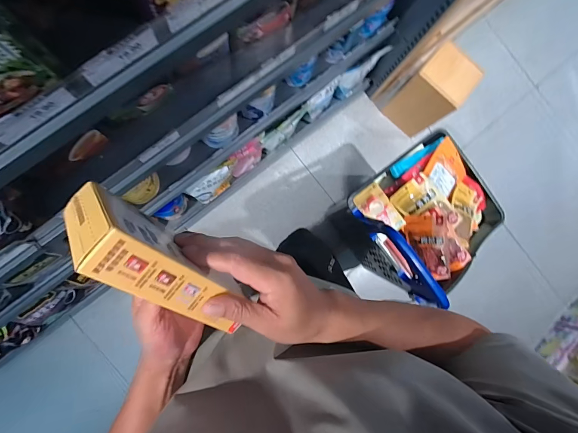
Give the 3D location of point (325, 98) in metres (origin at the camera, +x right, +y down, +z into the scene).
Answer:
(0.138, -0.446, 1.249)

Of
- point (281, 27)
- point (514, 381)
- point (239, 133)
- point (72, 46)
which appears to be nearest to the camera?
point (514, 381)

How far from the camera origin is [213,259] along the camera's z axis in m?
0.27

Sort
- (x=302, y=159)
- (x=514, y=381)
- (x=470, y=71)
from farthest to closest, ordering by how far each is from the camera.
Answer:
(x=302, y=159)
(x=470, y=71)
(x=514, y=381)

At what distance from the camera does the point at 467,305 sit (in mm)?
1654

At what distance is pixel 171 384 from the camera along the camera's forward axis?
359 millimetres

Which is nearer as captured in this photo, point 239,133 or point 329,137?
point 239,133

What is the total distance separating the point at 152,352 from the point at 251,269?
0.526 feet

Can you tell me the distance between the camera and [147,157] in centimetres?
69.4

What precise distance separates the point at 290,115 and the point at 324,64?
20.1cm

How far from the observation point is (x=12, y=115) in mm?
371

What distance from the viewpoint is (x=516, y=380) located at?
10.76 inches

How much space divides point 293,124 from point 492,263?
122.5 centimetres

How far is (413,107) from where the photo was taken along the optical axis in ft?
4.72

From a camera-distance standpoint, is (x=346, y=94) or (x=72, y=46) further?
(x=346, y=94)

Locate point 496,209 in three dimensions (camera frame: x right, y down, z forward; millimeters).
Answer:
(687, -20, 1085)

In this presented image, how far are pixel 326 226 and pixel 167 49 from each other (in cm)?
115.2

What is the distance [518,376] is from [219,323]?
0.27m

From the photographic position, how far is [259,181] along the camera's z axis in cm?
144.5

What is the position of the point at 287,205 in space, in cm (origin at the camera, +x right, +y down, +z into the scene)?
(-1.0, -4.9, 148.1)

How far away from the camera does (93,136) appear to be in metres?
0.64

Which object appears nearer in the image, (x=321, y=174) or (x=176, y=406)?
(x=176, y=406)

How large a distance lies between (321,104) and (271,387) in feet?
3.77
